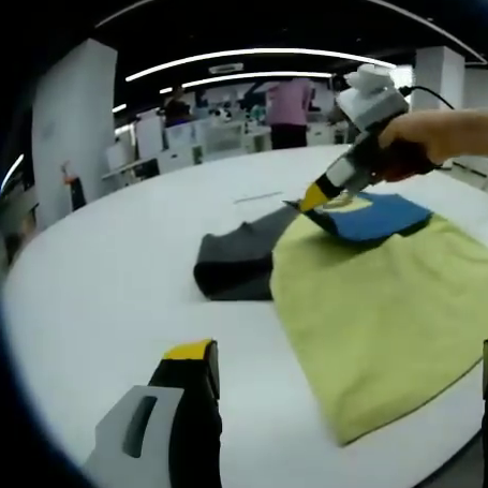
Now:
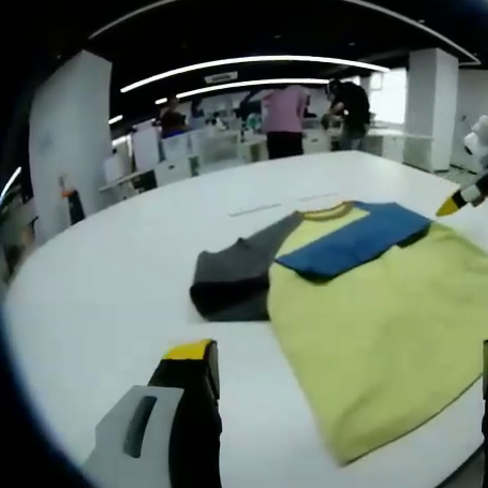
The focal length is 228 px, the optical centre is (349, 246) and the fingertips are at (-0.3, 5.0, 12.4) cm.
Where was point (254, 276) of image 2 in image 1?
[258, 258]
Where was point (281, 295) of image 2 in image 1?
[284, 277]
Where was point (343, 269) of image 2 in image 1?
[346, 255]
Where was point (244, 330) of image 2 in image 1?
[246, 310]
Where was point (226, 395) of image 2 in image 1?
[227, 385]
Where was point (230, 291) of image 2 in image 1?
[233, 272]
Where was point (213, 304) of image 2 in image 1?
[217, 284]
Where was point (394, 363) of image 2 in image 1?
[394, 345]
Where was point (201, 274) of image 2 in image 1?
[204, 254]
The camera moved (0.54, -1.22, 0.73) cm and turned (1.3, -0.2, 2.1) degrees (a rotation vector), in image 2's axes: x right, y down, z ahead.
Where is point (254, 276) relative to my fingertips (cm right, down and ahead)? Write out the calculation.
In image 1: (258, 258)
Lens distortion: small
With the camera's turn undone = (258, 258) rotated by (-1.3, 0.2, -2.1) degrees = (259, 266)
Shift in y = 266 - 276 = -10 px
Pixels from centre = 266 - 246 = 20 px
Depth = (focal length * move down - pixels from centre * move ahead) / shift = (228 * (-1.22) - 20 * 0.73) / (-10) = (-278.16 - 14.6) / (-10) = -292.76 / (-10) = 29.3 cm
Right of the camera: about -13.1 cm
Down from the camera: about 4.1 cm
From the fingertips = (right, down, depth) - fingertips = (-13.1, 4.1, 29.3) - (-0.3, 5.0, 12.4) = (-12.8, -0.9, 16.9) cm
If I closed now, would that point be between the fingertips? no
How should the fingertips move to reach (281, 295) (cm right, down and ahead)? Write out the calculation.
In image 1: (284, 277)
Lens distortion: too large to triangulate
Depth: about 26.6 cm
Right of the camera: about -8.3 cm
Down from the camera: about 6.0 cm
From the fingertips = (right, down, depth) - fingertips = (-8.3, 6.0, 26.6) - (-0.3, 5.0, 12.4) = (-8.0, 1.0, 14.2) cm
If I closed now, would that point be between the fingertips? no
